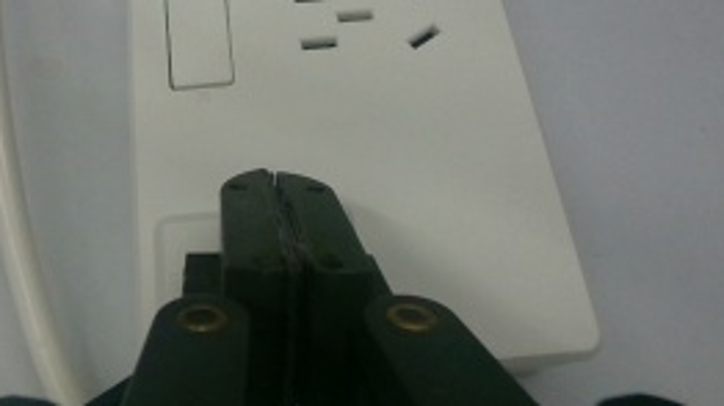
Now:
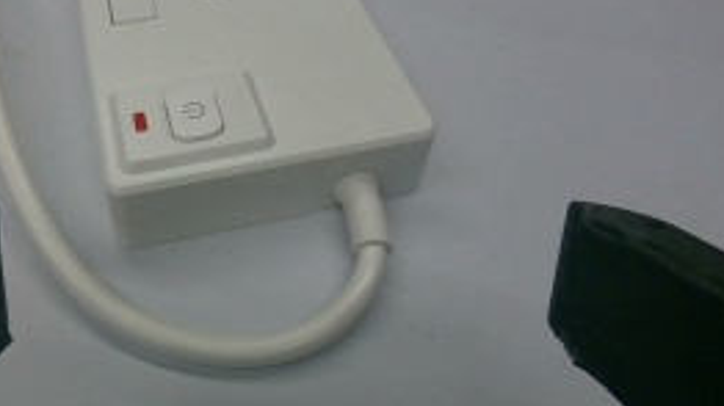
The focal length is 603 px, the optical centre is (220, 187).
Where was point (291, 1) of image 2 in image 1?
[426, 71]
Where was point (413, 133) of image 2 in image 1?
[570, 351]
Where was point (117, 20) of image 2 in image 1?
[177, 83]
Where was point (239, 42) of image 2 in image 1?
[342, 145]
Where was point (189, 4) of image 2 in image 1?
[279, 60]
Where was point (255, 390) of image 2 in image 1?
out of view
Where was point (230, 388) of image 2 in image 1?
out of view
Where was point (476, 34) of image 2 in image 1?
[676, 104]
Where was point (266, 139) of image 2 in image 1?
hidden
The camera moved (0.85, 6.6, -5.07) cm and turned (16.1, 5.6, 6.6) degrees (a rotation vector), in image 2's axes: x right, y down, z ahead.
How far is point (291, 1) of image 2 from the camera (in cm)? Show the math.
Same point in image 1: (426, 71)
Lens distortion: small
Without the rotation = (426, 71) rotated by (-16.1, -5.6, -6.6) degrees = (354, 224)
Parallax in y = 224 − 1 = 223 px
Pixels from centre = 224 − 187 = 37 px
Depth = (focal length × move down − pixels from centre × move ahead) / parallax = (603 × 6.6 − 37 × (-5.07)) / 223 = (3979.8 − (-187.59)) / 223 = 4167.39 / 223 = 18.7 cm
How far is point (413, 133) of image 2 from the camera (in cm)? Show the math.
Same point in image 1: (570, 351)
Lens distortion: small
Without the rotation = (570, 351) rotated by (-16.1, -5.6, -6.6) degrees = (556, 495)
Parallax in y = 495 − 133 = 362 px
Pixels from centre = 495 − 187 = 308 px
Depth = (focal length × move down − pixels from centre × move ahead) / parallax = (603 × 6.6 − 308 × (-5.07)) / 362 = (3979.8 − (-1561.56)) / 362 = 5541.36 / 362 = 15.3 cm
